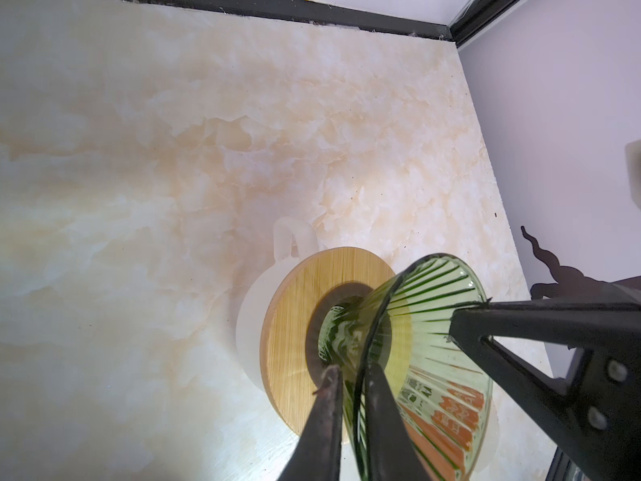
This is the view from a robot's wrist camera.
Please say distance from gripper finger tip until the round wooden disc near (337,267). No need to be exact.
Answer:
I estimate 69 mm.
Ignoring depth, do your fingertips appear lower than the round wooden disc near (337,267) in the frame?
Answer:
Yes.
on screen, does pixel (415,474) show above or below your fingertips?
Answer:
Pixel (415,474) appears below the fingertips in the shot.
